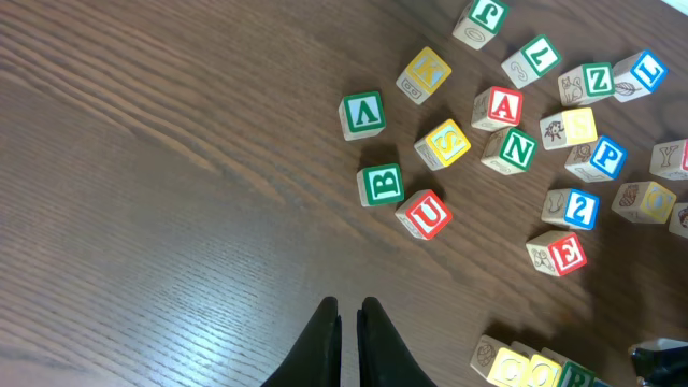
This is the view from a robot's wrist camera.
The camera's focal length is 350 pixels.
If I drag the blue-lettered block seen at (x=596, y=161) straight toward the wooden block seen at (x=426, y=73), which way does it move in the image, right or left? left
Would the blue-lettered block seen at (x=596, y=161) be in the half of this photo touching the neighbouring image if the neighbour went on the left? no
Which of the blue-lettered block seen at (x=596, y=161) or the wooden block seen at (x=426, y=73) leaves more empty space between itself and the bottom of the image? the wooden block
